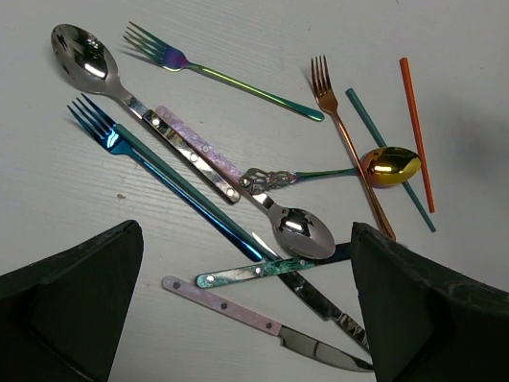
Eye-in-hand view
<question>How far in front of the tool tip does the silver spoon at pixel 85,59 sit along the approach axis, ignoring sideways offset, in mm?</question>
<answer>Roughly 195 millimeters.</answer>
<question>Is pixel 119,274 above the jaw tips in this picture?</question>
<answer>No.</answer>
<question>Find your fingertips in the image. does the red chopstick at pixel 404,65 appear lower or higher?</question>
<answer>Higher.</answer>
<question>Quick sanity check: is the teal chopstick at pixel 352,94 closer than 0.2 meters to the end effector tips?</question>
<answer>No.</answer>
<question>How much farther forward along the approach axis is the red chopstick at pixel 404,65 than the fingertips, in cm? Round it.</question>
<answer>Roughly 32 centimeters.</answer>
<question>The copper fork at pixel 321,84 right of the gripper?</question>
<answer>Yes.</answer>
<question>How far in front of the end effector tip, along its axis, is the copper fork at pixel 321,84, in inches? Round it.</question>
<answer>Roughly 10 inches.</answer>
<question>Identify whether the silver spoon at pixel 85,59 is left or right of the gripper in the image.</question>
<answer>Left.</answer>
